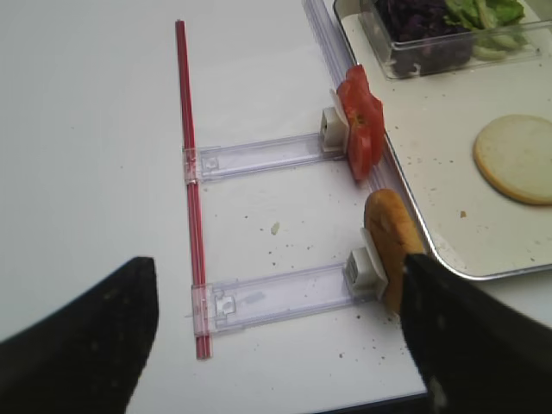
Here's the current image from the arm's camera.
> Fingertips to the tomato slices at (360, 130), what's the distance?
Approximately 0.254 metres
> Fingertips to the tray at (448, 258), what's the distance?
Approximately 0.264 metres
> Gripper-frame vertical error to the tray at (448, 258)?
Down 0.109 metres
